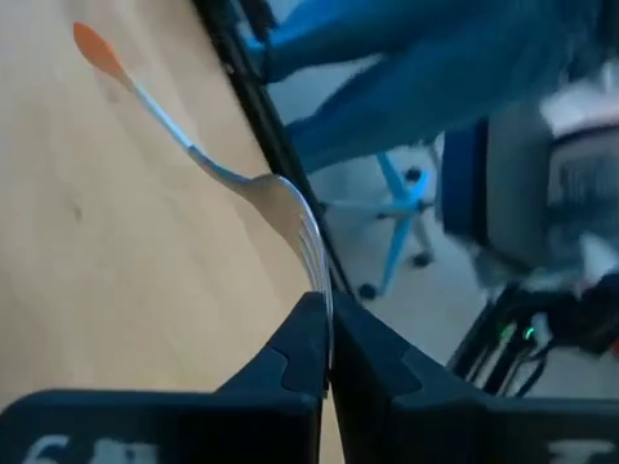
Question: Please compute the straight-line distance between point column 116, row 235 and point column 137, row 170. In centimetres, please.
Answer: Roughly 4.3 centimetres in a straight line.

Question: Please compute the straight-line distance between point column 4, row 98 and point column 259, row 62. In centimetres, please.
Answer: Roughly 17.4 centimetres in a straight line.

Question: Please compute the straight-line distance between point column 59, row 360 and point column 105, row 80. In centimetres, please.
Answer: Roughly 16.3 centimetres in a straight line.

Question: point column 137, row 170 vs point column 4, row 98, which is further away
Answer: Point column 137, row 170, it's more distant.

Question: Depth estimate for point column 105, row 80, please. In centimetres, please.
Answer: It's 24.6 centimetres away.

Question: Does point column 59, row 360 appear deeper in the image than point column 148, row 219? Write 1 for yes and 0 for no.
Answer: 0

